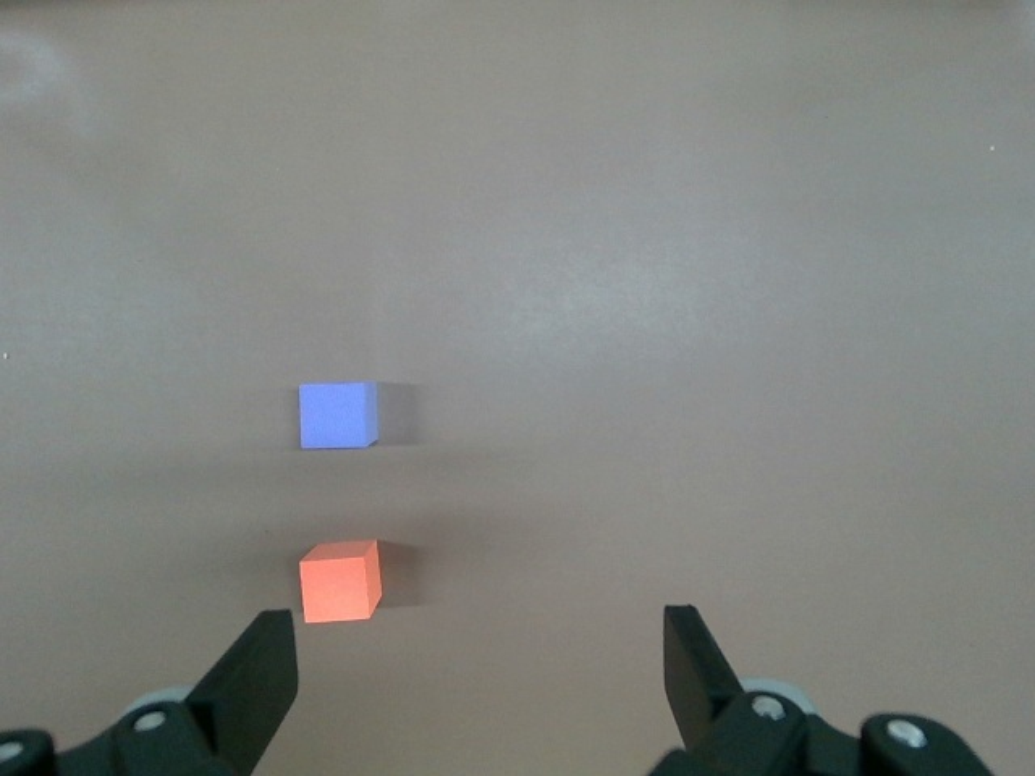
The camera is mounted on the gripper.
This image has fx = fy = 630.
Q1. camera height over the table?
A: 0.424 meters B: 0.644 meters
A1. B

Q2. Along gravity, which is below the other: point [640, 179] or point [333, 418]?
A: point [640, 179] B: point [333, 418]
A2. A

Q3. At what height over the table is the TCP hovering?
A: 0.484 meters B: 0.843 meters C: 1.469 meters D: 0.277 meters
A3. A

